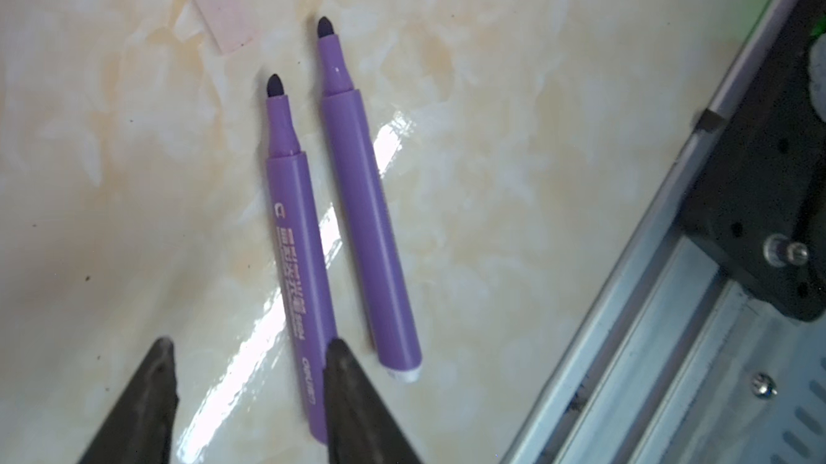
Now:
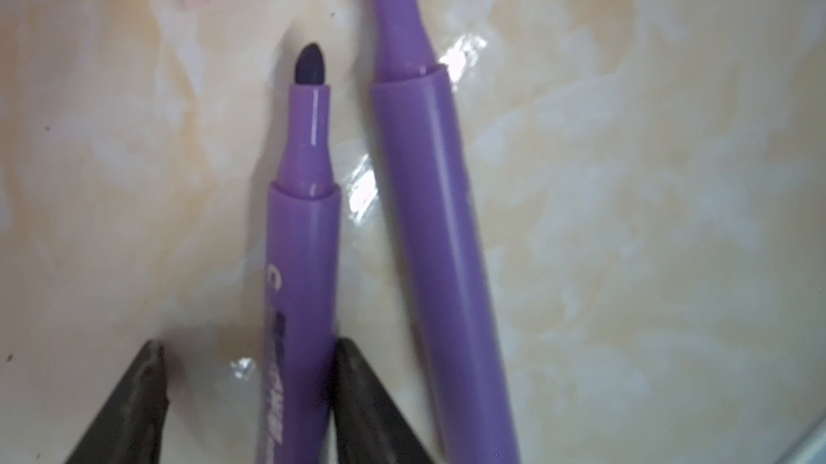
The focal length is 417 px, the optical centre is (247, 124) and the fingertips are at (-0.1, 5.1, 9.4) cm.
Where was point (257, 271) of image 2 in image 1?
[258, 213]
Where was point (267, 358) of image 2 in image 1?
[283, 261]
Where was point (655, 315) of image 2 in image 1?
[487, 246]
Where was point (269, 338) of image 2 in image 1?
[280, 250]
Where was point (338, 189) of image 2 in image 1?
[305, 156]
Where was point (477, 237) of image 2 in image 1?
[383, 194]
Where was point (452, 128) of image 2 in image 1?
[365, 125]
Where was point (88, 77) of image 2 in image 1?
[159, 91]
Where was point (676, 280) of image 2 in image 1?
[495, 223]
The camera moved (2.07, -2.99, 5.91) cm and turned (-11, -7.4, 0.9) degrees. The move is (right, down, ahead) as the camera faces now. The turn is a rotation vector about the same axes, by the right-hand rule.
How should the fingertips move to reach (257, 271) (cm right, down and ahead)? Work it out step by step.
Same point in image 1: (258, 213)
Lens distortion: small
Corrected for the turn = (258, 213) rotated by (11, 7.4, -0.9) degrees = (312, 131)
Parallax in y = 131 - 271 = -140 px
Pixels from centre = 131 - 124 = 7 px
Depth = (focal length * move down - pixels from centre * move ahead) / parallax = (417 * (-2.99) - 7 * 5.91) / (-140) = (-1246.83 - 41.37) / (-140) = -1288.2 / (-140) = 9.2 cm
Right of the camera ≈ 0.2 cm
Down from the camera ≈ 3.0 cm
From the fingertips = (right, down, depth) - fingertips = (0.2, 3.0, 9.2) - (-0.1, 5.1, 9.4) = (0.3, -2.1, -0.2) cm
Between the fingers? no
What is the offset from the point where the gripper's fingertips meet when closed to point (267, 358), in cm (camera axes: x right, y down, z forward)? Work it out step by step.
Same point in image 1: (283, 261)
Lens distortion: small
Corrected for the turn = (283, 261) rotated by (11, 7.4, -0.9) degrees = (337, 177)
Parallax in y = 177 - 358 = -181 px
Pixels from centre = 177 - 124 = 53 px
Depth = (focal length * move down - pixels from centre * move ahead) / parallax = (417 * (-2.99) - 53 * 5.91) / (-181) = (-1246.83 - 313.23) / (-181) = -1560.06 / (-181) = 8.6 cm
Right of the camera ≈ 0.4 cm
Down from the camera ≈ 4.5 cm
From the fingertips = (right, down, depth) - fingertips = (0.4, 4.5, 8.6) - (-0.1, 5.1, 9.4) = (0.5, -0.6, -0.8) cm
Between the fingers? yes
